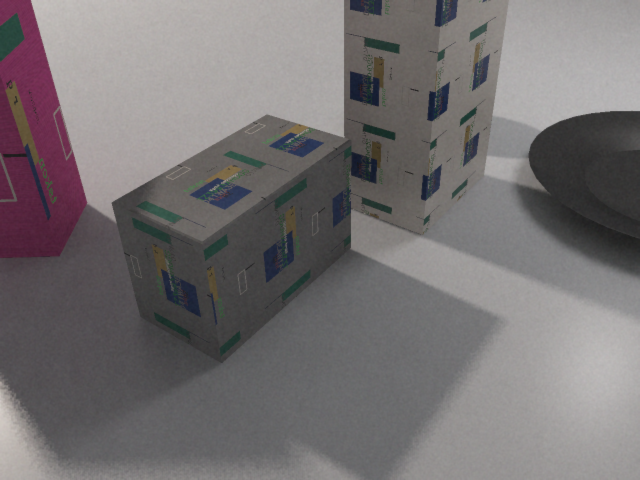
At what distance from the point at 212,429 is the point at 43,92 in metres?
0.233

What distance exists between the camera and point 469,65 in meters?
0.390

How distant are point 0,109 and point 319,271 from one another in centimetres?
19.9

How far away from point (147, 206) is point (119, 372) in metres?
0.088

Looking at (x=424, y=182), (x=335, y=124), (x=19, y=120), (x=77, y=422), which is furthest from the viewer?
(x=335, y=124)

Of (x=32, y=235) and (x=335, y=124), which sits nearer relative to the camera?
(x=32, y=235)

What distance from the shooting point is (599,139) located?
1.651ft

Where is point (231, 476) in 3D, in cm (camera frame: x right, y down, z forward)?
(-3.8, 10.3, 28.1)

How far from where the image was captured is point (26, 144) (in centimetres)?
37.0

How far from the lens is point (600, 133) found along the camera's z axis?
0.507m

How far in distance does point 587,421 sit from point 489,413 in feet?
0.146

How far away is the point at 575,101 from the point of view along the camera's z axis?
58.4 cm

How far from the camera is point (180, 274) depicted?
314 mm

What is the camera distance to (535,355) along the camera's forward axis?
334 millimetres

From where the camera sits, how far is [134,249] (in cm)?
32.9

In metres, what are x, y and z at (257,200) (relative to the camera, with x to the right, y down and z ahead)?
(-0.031, -0.019, 0.316)

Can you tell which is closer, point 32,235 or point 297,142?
point 297,142
